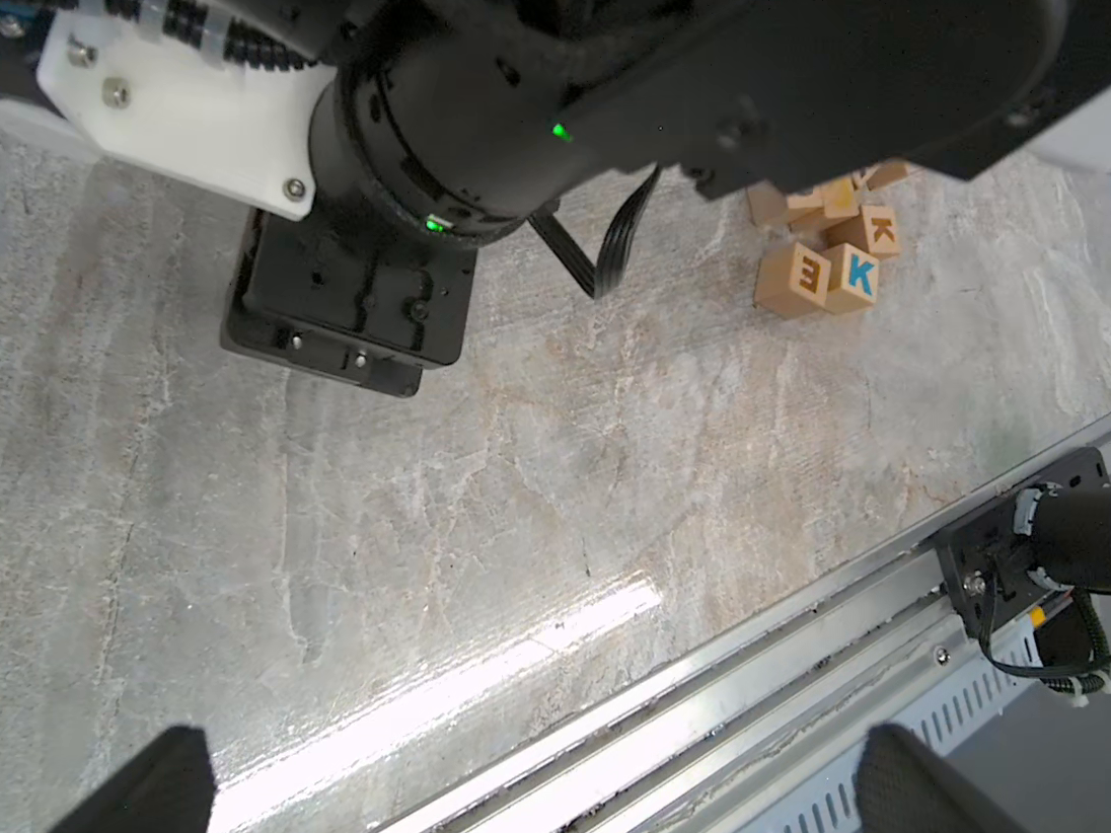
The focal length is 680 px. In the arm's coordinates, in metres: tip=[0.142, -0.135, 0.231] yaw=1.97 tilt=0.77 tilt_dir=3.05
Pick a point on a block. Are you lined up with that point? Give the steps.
Block: pixel (793, 271)
Spot straight below the gripper: (324, 584)
Error right in the picture ≈ 0.252 m
Error up in the picture ≈ 0.157 m
Picture right, in the arm's axes = (cos(yaw), sin(yaw)) = (cos(1.97), sin(1.97)) = (-0.389, 0.921)
Picture up, in the arm's axes = (-sin(yaw), cos(yaw)) = (-0.921, -0.389)
Move = error right × picture right + error up × picture up = 0.252 × (-0.389, 0.921) + 0.157 × (-0.921, -0.389) = (-0.243, 0.171) m
Target = tip + move = (0.142, -0.135) + (-0.243, 0.171) = (-0.101, 0.036) m
Length of the move = √((-0.243)² + 0.171²) = 0.297 m
Lined up (within 0.02 m)? 0.297 ≥ 0.02, so no
